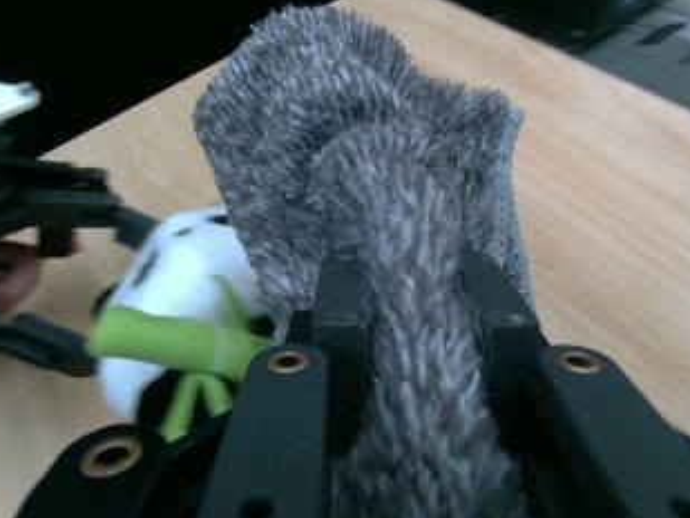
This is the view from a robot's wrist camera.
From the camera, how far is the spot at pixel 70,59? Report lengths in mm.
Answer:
589 mm or so.
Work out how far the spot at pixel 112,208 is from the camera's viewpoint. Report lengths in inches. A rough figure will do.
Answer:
About 11 in.
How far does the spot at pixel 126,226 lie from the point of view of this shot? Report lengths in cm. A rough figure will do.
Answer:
It's 28 cm away.
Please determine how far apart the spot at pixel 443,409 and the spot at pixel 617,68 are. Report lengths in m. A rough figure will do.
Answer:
Around 1.62 m, point to point.
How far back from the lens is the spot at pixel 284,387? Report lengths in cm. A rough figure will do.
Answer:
About 6 cm from the camera.
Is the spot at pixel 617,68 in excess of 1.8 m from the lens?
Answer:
No.
